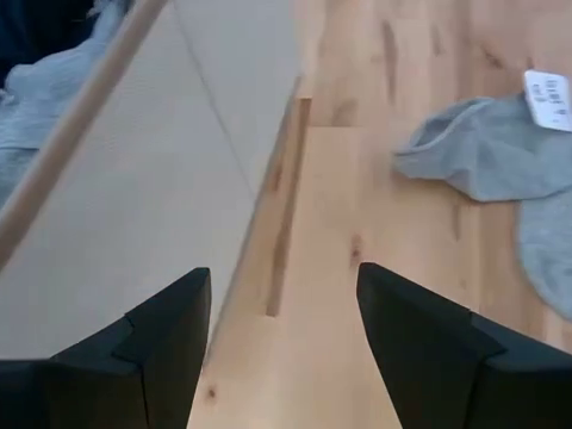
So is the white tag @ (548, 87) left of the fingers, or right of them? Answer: Right, as far as I can tell.
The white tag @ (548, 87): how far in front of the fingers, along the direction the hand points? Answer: 8.1 inches or so.
